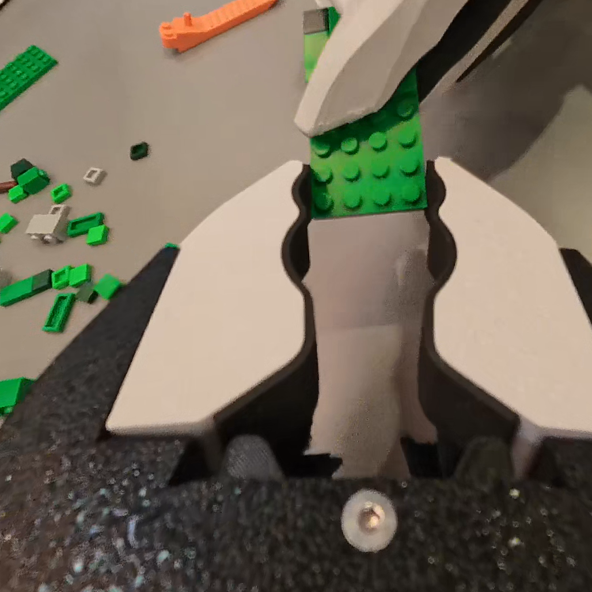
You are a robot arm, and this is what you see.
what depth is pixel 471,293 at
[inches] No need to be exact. about 3 in
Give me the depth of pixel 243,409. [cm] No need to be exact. about 7 cm
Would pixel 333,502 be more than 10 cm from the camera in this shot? nope
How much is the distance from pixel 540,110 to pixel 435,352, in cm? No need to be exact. about 14 cm
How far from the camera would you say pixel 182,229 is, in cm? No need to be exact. about 21 cm
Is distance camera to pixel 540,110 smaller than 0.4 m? yep
